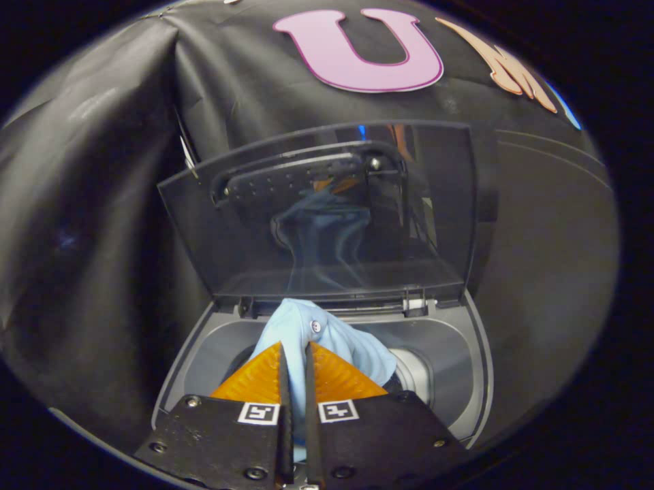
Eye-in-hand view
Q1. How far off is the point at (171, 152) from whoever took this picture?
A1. It's about 31.4 cm away.

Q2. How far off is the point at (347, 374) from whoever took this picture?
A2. It's about 9.4 cm away.

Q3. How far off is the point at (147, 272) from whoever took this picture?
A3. It's about 29.7 cm away.

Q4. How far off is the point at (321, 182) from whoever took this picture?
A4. It's about 19.3 cm away.

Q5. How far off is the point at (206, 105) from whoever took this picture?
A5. It's about 29.1 cm away.

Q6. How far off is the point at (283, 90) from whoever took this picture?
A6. It's about 32.0 cm away.

